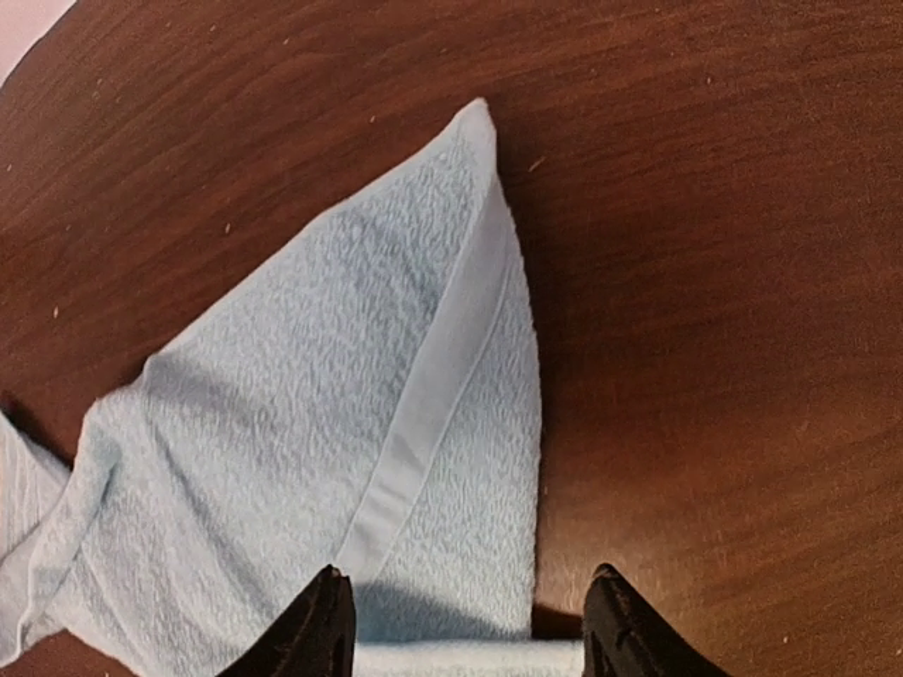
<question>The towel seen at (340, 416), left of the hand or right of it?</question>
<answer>Left</answer>
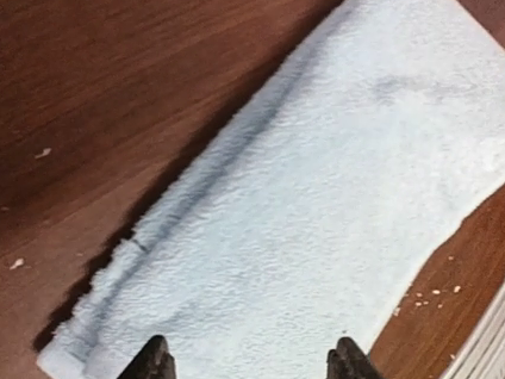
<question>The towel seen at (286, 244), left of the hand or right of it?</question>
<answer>Right</answer>
